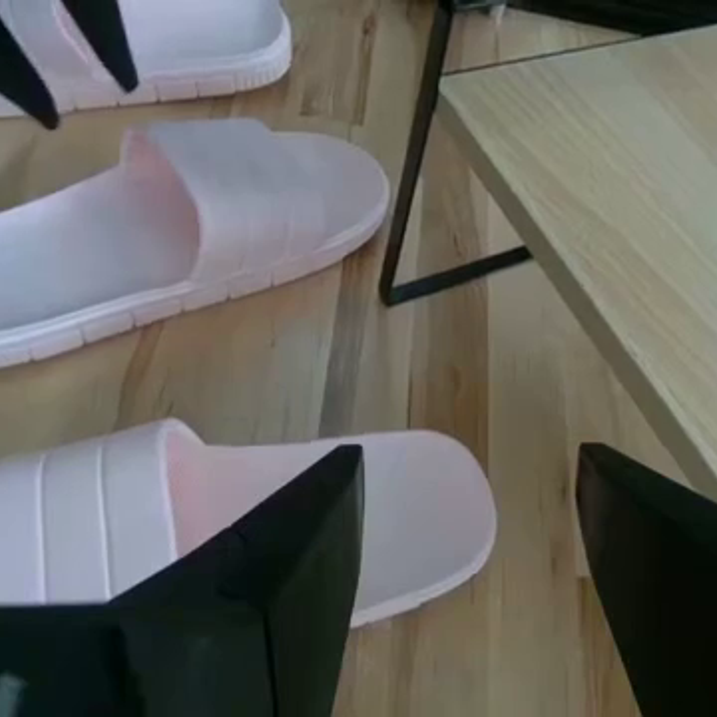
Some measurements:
Q: Left or right: where is the wide strap located at 243,178 relative to the jaws?
A: Left
Q: If the gripper moves 7 inches in the direction it points, is it still short of the wide strap located at 243,178, or not? Return a boolean.
A: True
